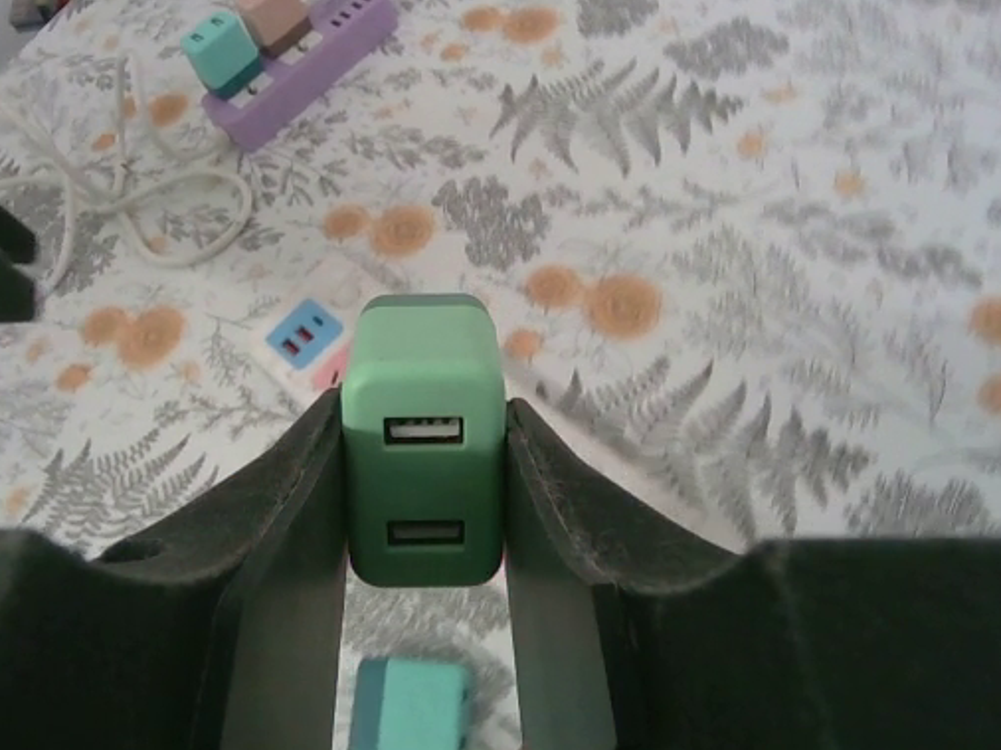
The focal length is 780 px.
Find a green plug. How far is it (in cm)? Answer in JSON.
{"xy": [422, 479], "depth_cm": 12.2}
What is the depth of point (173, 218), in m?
0.55
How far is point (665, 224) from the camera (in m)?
0.44
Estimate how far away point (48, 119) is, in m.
0.66
